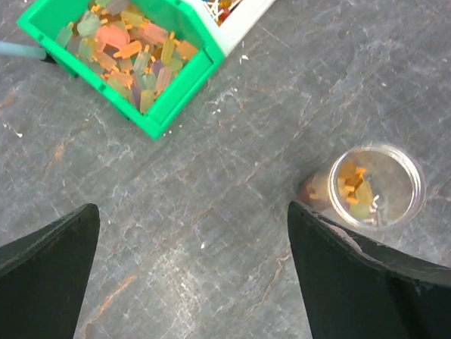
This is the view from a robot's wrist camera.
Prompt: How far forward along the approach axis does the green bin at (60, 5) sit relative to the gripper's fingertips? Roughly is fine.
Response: around 11 inches

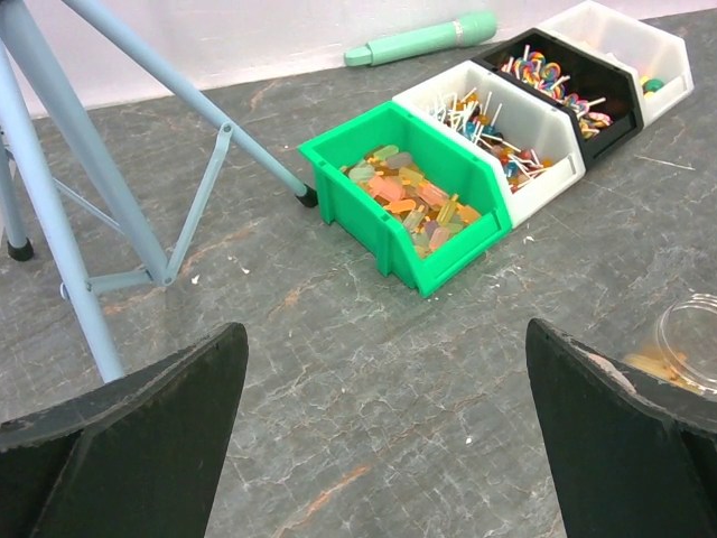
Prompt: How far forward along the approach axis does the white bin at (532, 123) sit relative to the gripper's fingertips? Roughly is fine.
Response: around 15 inches

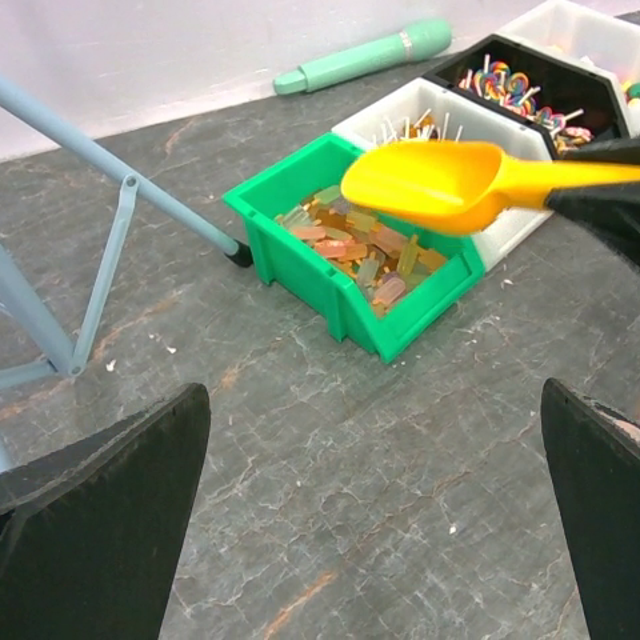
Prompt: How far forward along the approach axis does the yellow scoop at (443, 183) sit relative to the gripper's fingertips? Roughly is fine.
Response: around 9 inches

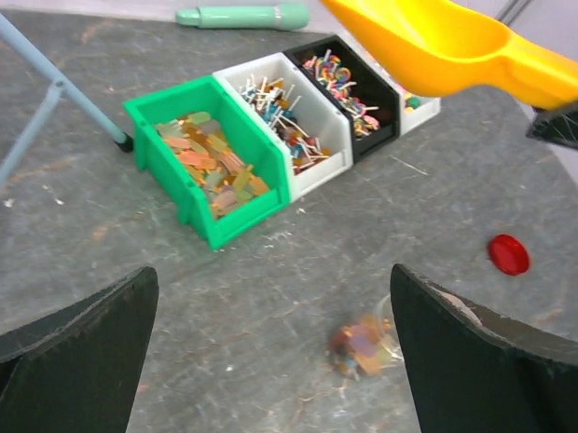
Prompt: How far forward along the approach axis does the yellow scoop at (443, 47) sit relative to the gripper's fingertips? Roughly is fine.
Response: around 5 inches

